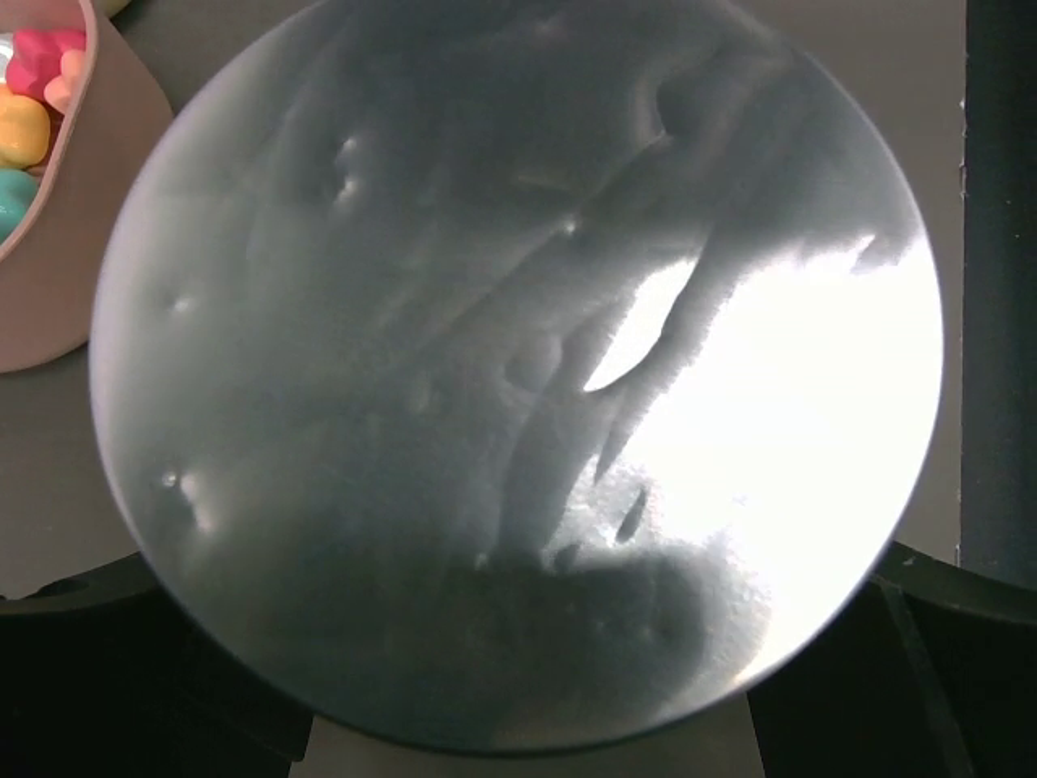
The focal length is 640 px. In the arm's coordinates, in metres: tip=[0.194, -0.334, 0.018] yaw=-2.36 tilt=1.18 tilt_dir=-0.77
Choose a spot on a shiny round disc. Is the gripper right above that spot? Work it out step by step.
Shiny round disc: at (519, 373)
Spot straight below the gripper: (530, 471)
Gap right in the image ≈ 0.006 m
Gap up in the image ≈ -0.007 m (measured parallel to the ground, though from here the point appears above the landing spot)
Image right, in the arm's axes = (cos(yaw), sin(yaw)) = (cos(-2.36), sin(-2.36)) = (-0.710, -0.704)
Image up, in the arm's axes = (-sin(yaw), cos(yaw)) = (0.704, -0.710)
Move = gap right * image right + gap up * image up = 0.006 * (-0.710, -0.704) + (-0.007) * (0.704, -0.710) = (-0.009, 0.001) m
Target = tip + move = (0.194, -0.334) + (-0.009, 0.001) = (0.185, -0.333) m
Length of the move = sqrt((-0.009)^2 + 0.001^2) = 0.009 m
Lined up (within 0.02 m)? 0.009 < 0.02, so yes
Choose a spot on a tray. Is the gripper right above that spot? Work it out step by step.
Tray: at (73, 308)
Spot straight below the gripper: (530, 471)
Gap right in the image ≈ -0.110 m
Gap up in the image ≈ 0.038 m
Image right, in the arm's axes = (cos(yaw), sin(yaw)) = (cos(-2.36), sin(-2.36)) = (-0.710, -0.704)
Image up, in the arm's axes = (-sin(yaw), cos(yaw)) = (0.704, -0.710)
Move = gap right * image right + gap up * image up = -0.110 * (-0.710, -0.704) + 0.038 * (0.704, -0.710) = (0.105, 0.050) m
Target = tip + move = (0.194, -0.334) + (0.105, 0.050) = (0.299, -0.284) m
Length of the move = sqrt(0.105^2 + 0.050^2) = 0.116 m
Lined up (within 0.02 m)? 0.116 >= 0.02, so no
